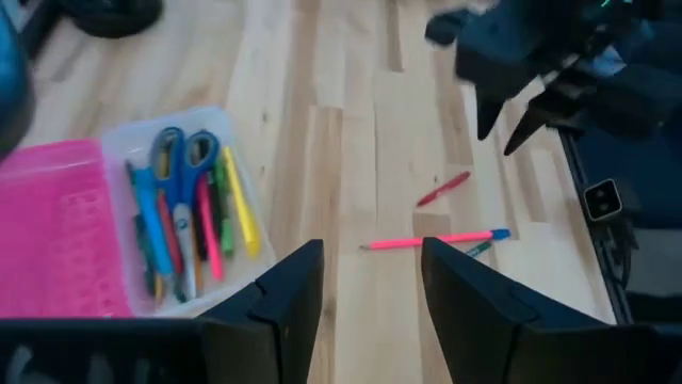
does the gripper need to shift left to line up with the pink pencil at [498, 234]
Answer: no
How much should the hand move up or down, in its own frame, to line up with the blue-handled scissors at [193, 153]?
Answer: down by 3.1cm
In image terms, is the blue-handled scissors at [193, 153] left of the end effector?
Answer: yes
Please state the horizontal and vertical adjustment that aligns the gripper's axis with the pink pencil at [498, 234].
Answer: right by 17.5cm, then down by 12.9cm
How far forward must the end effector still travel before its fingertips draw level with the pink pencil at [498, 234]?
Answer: around 27.6cm
